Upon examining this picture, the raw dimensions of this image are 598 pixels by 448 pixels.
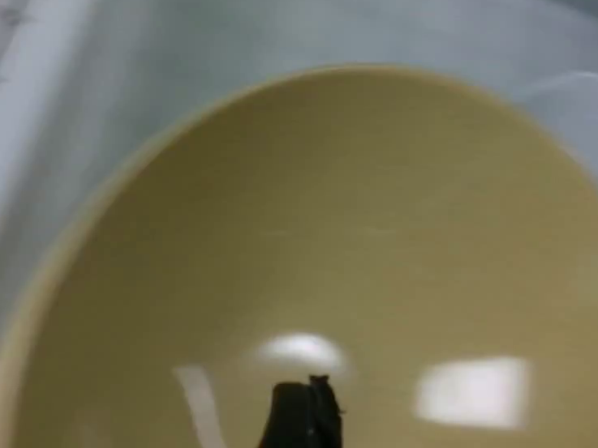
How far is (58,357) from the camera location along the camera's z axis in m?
0.233

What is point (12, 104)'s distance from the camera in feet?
0.872

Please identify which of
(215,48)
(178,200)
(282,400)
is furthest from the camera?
(215,48)

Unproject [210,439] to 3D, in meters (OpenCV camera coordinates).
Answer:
(-0.035, 0.087, 0.289)

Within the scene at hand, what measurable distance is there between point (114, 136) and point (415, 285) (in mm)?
215

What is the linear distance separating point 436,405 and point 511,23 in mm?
340

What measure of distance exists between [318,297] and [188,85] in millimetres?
203

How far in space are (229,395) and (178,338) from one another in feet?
0.112

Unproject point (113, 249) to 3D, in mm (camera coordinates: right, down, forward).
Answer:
(-63, 9, 246)

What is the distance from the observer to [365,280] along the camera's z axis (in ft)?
1.002

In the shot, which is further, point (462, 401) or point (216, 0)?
point (216, 0)

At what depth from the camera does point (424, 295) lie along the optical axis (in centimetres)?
30.2

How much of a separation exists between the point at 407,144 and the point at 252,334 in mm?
100

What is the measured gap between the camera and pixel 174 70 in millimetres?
455

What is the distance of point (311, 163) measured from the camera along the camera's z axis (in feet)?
0.908

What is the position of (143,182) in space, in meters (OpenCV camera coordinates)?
(-0.051, -0.014, 0.237)

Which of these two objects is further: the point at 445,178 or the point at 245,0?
the point at 245,0

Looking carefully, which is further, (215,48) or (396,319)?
(215,48)

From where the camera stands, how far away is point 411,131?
0.277 metres

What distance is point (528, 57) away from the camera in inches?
21.22

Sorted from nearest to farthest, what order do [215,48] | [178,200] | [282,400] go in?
1. [282,400]
2. [178,200]
3. [215,48]

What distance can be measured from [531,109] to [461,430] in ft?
0.718

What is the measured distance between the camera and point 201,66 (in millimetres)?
463
